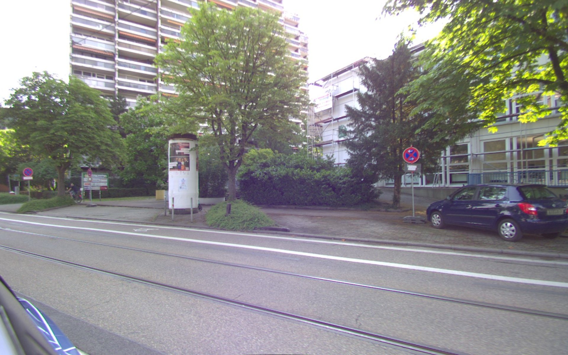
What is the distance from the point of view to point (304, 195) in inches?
676

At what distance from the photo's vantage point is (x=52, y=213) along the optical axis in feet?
56.7

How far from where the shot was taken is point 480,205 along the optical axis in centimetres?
883

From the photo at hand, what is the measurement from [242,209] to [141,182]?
33.1m

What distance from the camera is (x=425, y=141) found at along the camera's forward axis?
1299cm

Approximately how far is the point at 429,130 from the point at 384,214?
4.26 m

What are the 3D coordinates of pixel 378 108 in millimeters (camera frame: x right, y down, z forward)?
(4883, -3256, 14554)

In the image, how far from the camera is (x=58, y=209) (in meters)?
20.2

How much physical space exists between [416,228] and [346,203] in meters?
6.66

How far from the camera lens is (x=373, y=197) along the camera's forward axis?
1554cm

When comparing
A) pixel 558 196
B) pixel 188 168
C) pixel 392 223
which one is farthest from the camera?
pixel 188 168

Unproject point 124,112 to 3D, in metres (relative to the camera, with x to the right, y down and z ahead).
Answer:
(-17.80, -7.17, 33.88)

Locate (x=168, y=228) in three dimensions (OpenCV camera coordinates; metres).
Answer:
(-3.94, 1.79, 10.48)

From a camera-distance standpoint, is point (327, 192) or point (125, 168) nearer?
point (327, 192)

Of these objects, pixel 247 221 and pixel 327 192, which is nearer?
pixel 247 221

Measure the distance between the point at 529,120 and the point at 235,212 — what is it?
17.6 meters

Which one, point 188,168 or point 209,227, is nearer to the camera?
point 209,227

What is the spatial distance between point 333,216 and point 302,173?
16.3ft

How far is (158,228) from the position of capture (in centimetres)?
1058

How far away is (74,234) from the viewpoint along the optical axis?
9449 millimetres

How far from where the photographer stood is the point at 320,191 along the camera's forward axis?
1665 centimetres

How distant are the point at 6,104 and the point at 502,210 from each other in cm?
2837

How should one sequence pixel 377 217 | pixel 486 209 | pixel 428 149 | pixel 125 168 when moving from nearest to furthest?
pixel 486 209
pixel 428 149
pixel 377 217
pixel 125 168
